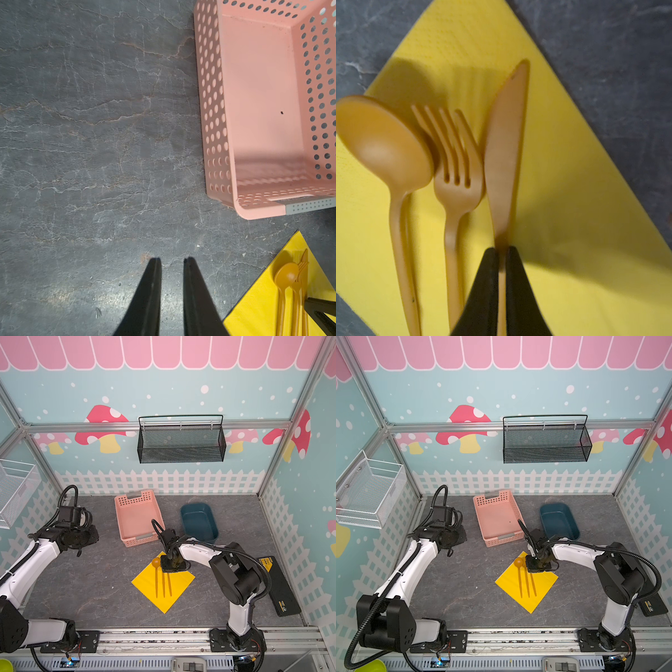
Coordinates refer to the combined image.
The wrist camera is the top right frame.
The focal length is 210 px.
How far left or right should I steer the arm to line up with the orange-tan round-bowled spoon at (382, 143)?
left by 4.5 cm
Along the direction of approach, how far does the orange-tan round-bowled spoon at (382, 143) lie ahead of the tips?
1.2 cm
